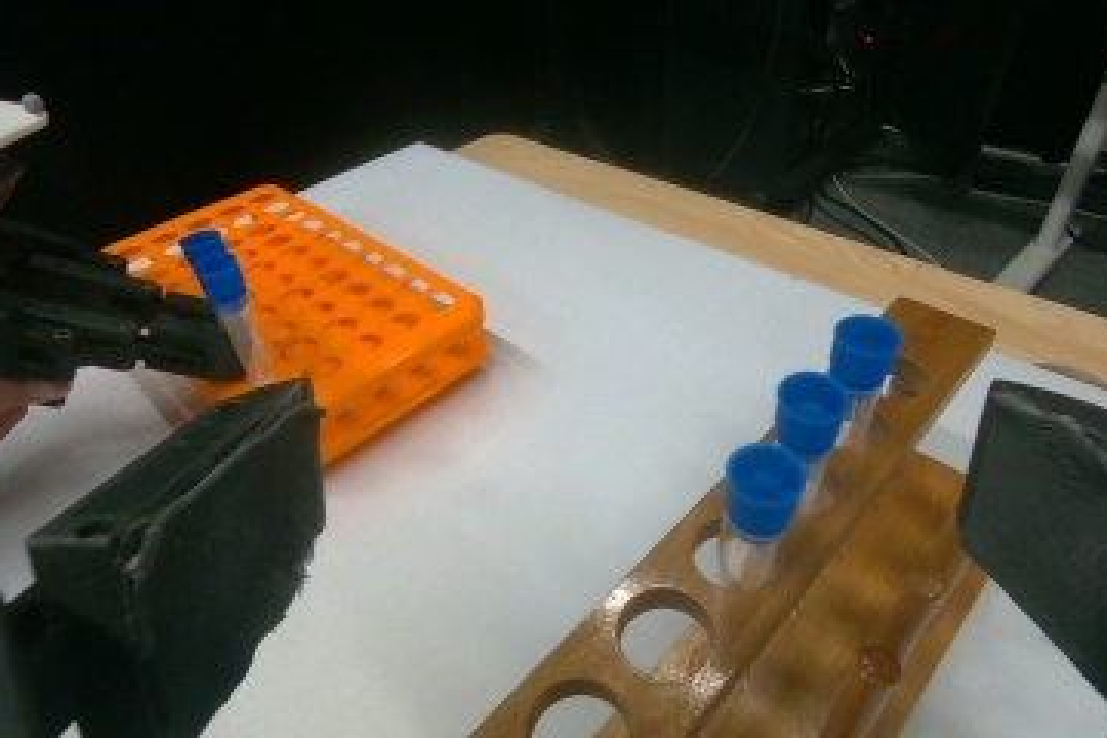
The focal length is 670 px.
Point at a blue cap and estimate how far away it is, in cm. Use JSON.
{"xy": [764, 468], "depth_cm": 14.5}
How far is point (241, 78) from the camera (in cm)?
101.6
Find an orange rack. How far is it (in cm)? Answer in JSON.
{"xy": [370, 324], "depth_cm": 33.0}
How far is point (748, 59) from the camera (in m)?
1.409
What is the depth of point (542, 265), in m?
0.451
